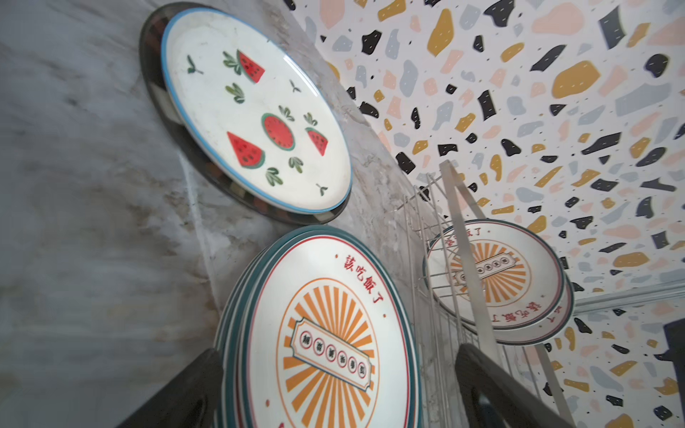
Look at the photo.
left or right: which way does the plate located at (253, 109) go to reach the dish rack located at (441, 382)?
Right.

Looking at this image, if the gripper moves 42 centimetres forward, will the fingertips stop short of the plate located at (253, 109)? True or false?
False.

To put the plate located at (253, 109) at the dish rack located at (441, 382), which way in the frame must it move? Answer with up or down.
Down.

